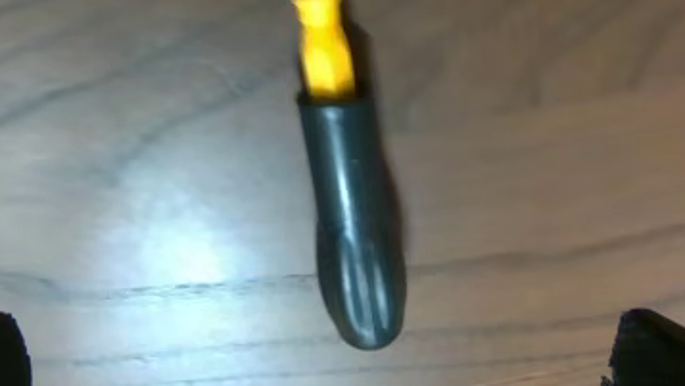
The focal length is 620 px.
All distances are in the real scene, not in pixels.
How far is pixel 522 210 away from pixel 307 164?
0.07 metres

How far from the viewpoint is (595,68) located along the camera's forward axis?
162 mm

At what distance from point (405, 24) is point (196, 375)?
4.84 inches

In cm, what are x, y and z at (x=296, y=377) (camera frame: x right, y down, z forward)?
(-1.5, 5.7, 20.1)

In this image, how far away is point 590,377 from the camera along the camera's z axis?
220 millimetres

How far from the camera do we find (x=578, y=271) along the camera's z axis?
196 mm

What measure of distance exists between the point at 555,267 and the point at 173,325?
11.5cm

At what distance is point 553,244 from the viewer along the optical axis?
0.19 meters

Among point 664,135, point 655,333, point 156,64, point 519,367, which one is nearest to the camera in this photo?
point 655,333

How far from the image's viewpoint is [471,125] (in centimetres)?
16.5

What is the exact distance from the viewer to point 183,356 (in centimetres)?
19.0

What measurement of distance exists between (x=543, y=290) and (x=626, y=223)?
0.103 ft

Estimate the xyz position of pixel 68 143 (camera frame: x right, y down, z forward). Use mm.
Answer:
(-69, -12, 151)

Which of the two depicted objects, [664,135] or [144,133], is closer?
[144,133]

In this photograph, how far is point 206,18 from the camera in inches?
5.55

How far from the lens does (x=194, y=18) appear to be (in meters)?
0.14

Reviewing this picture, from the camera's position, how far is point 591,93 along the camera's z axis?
0.543 ft

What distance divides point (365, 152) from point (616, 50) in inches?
2.80

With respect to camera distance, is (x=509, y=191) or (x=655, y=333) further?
(x=509, y=191)

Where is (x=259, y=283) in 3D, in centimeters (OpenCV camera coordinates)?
(-2.4, 2.6, 18.1)

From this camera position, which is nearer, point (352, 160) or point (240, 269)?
point (352, 160)

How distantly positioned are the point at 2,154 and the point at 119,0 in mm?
50

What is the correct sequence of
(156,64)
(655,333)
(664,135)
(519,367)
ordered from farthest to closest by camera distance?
(519,367)
(664,135)
(156,64)
(655,333)
